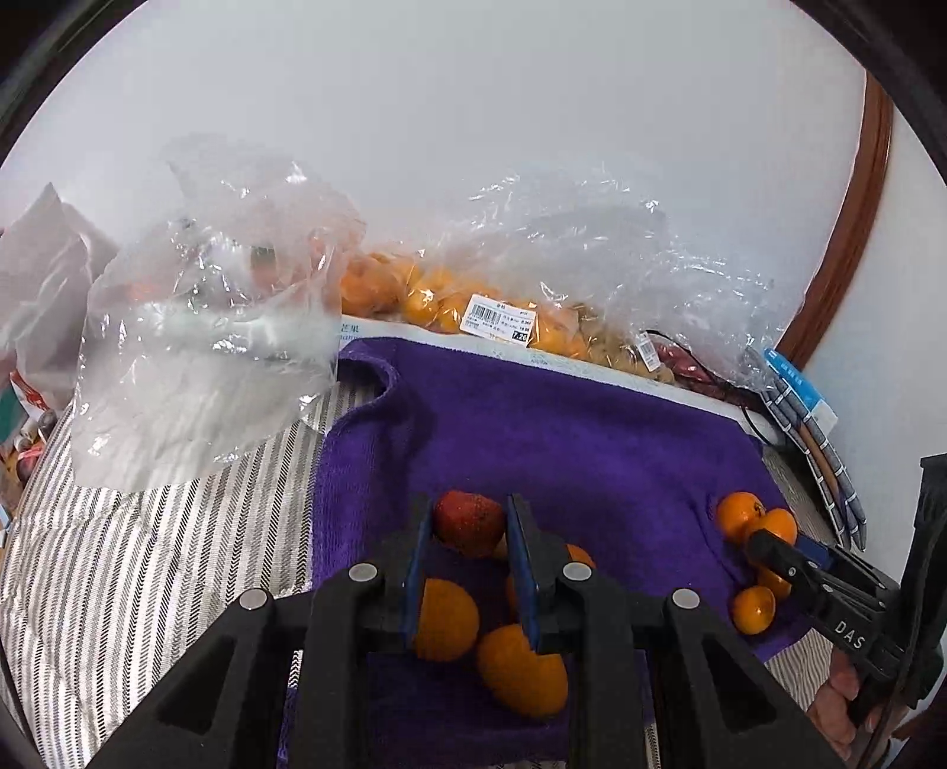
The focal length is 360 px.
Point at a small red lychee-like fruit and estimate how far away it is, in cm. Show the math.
Position in the image: (468, 521)
Edges: (463, 554), (473, 493)
Size in pixels = √((473 - 463)² + (554 - 493)²) = 62 px
Physical size ≈ 2.0 cm
Distance from the camera = focal length × physical size / size in pixels = 360 × 2.0 / 62 = 11.6 cm
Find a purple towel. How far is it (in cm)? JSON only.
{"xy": [563, 426], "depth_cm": 24.6}
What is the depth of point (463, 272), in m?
0.310
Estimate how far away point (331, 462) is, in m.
0.140
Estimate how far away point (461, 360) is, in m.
0.222
